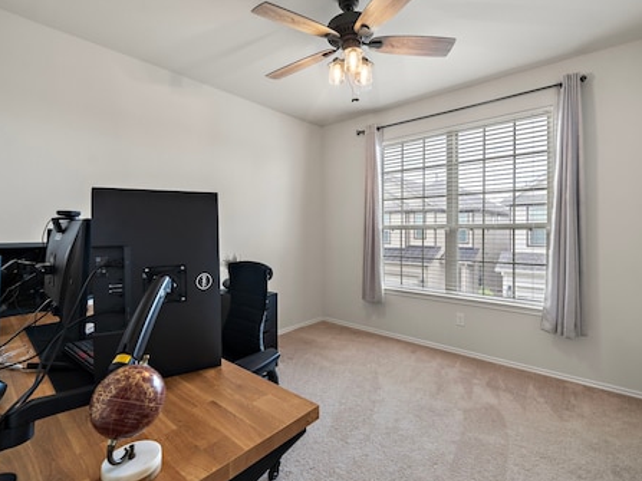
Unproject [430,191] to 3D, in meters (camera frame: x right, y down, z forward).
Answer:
(1.25, -0.57, 3.82)

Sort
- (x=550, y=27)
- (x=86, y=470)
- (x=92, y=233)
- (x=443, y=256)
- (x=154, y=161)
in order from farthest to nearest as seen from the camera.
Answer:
(x=443, y=256)
(x=154, y=161)
(x=550, y=27)
(x=92, y=233)
(x=86, y=470)

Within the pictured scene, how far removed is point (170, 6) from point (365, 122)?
8.57ft

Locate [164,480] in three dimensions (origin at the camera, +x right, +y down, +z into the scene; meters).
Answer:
(-0.33, 0.50, 0.75)

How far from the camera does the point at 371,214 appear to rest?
13.4ft

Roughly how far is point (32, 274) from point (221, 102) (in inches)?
105

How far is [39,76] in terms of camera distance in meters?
2.43

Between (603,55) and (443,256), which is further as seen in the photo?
(443,256)

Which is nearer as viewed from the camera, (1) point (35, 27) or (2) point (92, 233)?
(2) point (92, 233)

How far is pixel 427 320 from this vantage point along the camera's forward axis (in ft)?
12.5

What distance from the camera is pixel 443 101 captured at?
361 cm

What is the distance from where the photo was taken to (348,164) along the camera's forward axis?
449 cm

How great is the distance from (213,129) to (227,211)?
34.2 inches

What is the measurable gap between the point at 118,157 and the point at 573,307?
3999 millimetres

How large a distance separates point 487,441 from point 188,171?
128 inches

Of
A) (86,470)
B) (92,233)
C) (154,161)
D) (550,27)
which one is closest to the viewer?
(86,470)

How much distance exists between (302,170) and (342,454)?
3342 mm

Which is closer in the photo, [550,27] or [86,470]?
[86,470]

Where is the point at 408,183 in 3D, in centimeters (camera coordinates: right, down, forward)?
(105, -70, 399)

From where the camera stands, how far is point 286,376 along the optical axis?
3.07 metres

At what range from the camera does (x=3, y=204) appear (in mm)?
2334

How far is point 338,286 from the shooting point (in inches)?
183

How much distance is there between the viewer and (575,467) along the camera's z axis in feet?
6.32
